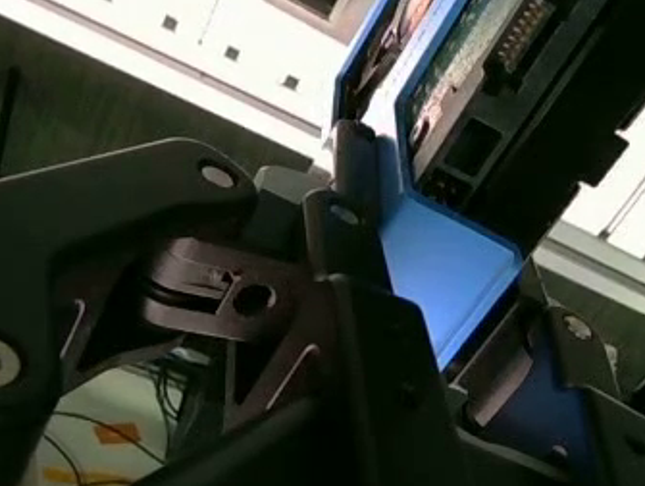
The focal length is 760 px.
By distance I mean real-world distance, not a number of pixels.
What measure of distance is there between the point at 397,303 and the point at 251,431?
0.090 feet

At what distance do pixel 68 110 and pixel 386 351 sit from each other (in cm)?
139.8

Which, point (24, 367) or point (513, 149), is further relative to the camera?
point (513, 149)

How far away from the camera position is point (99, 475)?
1608 millimetres

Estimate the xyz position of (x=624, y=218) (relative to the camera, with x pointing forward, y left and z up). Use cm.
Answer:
(51.4, -20.8, 1.7)

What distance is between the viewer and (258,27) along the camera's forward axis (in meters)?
0.464

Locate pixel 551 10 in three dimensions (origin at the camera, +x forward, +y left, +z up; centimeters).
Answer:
(11.8, -3.6, 3.6)

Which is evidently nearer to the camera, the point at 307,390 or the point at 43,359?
the point at 43,359

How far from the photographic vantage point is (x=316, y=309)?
0.333ft

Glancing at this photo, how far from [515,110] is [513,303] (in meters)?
0.036

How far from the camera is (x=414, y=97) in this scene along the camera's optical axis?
0.162m

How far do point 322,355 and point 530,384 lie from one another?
0.044 meters

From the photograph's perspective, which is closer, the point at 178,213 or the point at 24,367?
the point at 24,367

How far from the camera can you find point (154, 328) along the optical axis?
0.115 metres

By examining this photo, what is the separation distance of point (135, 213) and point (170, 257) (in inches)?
0.45

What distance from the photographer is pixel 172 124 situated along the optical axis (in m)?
1.388

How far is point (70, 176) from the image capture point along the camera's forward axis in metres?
0.100

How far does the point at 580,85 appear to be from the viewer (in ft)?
0.394

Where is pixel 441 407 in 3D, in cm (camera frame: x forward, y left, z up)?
(8.6, -1.4, -1.9)

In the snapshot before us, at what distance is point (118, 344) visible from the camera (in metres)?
0.111

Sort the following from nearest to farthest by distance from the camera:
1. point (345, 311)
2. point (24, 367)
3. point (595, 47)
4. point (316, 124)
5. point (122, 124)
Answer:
1. point (24, 367)
2. point (345, 311)
3. point (595, 47)
4. point (316, 124)
5. point (122, 124)

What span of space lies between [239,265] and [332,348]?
26 mm

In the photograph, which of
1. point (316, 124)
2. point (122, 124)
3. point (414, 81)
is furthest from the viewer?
point (122, 124)
